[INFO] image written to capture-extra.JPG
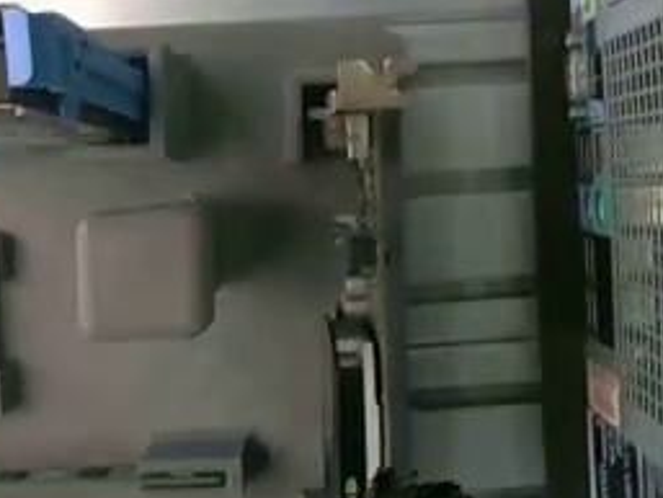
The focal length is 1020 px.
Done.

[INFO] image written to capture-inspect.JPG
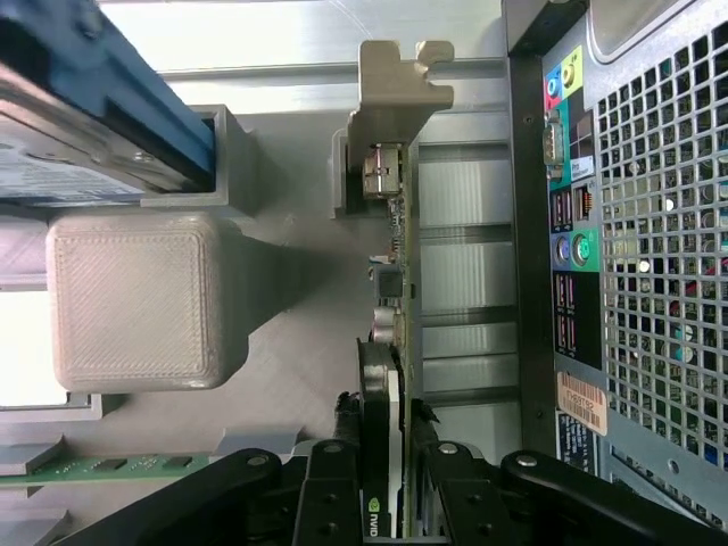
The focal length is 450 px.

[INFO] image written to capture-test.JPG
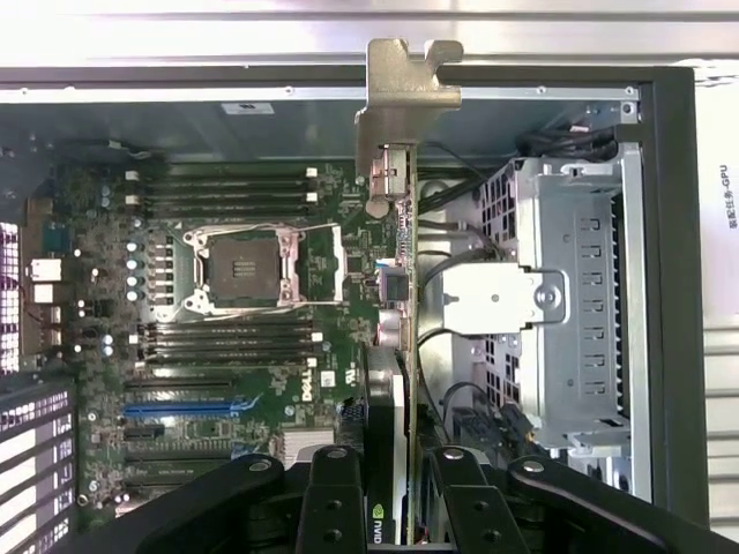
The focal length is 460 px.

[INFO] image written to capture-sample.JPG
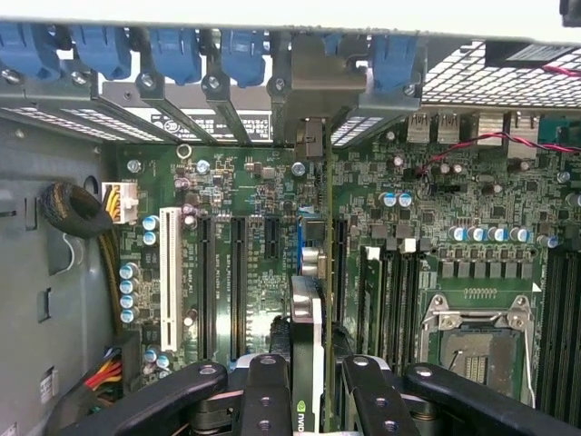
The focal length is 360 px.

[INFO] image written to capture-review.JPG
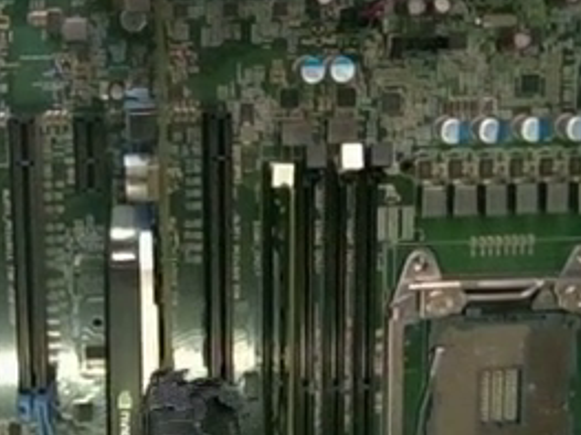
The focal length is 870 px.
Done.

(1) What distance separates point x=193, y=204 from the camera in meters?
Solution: 0.283 meters
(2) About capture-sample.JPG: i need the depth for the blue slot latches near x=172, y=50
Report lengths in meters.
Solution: 0.095 meters
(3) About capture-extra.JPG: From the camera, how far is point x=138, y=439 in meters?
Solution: 0.376 meters
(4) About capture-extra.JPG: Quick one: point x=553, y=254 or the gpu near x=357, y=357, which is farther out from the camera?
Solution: point x=553, y=254
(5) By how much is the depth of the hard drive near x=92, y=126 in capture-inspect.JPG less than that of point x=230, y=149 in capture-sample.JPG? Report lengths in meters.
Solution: 0.122 meters
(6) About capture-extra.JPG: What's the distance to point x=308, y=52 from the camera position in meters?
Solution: 0.367 meters
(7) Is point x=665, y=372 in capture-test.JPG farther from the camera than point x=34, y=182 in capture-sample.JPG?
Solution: yep
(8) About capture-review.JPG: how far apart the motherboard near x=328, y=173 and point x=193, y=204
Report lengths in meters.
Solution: 0.044 meters
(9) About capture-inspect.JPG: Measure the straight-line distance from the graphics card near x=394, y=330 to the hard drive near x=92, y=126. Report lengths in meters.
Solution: 0.100 meters
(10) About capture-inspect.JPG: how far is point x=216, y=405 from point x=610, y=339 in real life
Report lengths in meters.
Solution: 0.172 meters
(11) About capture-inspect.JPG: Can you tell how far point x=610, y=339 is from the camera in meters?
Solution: 0.163 meters
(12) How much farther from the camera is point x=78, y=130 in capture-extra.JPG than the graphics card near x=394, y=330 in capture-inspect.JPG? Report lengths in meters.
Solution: 0.134 meters
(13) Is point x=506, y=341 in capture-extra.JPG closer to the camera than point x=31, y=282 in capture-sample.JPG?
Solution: nope
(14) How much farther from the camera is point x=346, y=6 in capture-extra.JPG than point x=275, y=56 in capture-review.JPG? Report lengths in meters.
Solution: 0.090 meters
